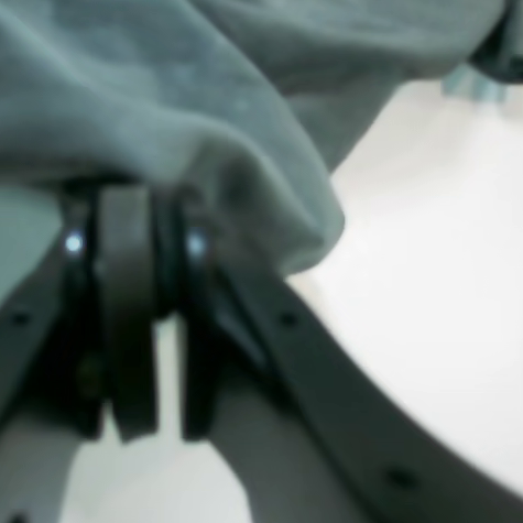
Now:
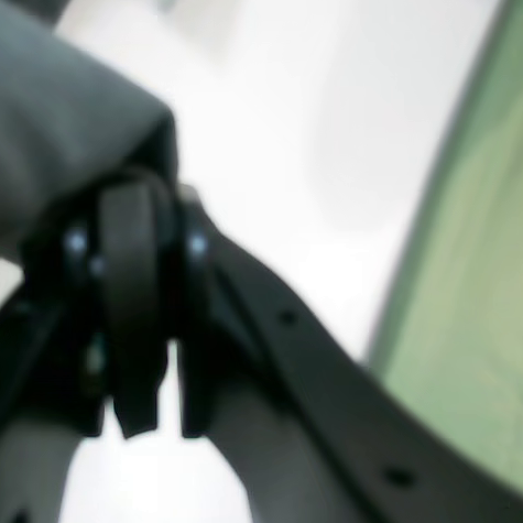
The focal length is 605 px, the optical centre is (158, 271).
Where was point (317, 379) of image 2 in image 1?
on the gripper
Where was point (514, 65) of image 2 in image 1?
out of view
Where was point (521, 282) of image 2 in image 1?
out of view
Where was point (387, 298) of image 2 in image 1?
out of view
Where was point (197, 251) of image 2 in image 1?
on the gripper
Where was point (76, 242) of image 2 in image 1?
on the gripper
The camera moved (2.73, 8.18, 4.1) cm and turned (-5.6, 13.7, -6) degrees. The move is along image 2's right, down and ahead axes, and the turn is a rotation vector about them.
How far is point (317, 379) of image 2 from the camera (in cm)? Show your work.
In image 1: it moves with the camera, so can't triangulate
Depth ≈ 7.2 cm
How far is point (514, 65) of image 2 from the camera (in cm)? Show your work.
In image 1: out of view, so can't triangulate
Depth ≈ 37.4 cm
